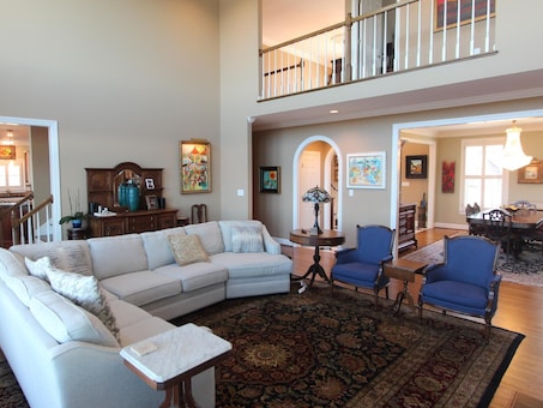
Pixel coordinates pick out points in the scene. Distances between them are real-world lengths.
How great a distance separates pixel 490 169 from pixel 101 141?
9405 mm

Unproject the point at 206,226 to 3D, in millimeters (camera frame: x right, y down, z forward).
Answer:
(-888, 297, 4756)

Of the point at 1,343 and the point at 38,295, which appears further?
the point at 1,343

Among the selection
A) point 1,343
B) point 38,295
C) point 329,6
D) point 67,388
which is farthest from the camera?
point 329,6

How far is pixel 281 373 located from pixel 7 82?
486cm

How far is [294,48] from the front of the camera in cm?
882

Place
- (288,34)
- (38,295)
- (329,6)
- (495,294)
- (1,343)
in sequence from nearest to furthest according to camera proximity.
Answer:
(38,295)
(1,343)
(495,294)
(329,6)
(288,34)

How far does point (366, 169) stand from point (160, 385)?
566cm

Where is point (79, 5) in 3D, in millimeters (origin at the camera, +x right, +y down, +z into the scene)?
(-2850, -2942, 5024)

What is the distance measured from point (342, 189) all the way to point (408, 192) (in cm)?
363

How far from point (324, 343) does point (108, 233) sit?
3.57m

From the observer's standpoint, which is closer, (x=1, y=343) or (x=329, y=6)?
(x=1, y=343)

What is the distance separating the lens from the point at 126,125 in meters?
5.71

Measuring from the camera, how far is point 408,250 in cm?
755

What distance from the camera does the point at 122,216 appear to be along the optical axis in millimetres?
5323

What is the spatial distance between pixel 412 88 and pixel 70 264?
169 inches

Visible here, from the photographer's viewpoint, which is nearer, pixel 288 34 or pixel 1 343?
pixel 1 343

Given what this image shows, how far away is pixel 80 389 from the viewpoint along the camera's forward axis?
1674mm

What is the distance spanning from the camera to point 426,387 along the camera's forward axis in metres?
2.74

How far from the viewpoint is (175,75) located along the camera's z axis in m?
6.29

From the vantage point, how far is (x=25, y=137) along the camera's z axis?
9500 mm

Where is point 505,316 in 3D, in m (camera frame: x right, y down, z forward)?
(2.54, 1.22, 4.14)

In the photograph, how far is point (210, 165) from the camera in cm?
689
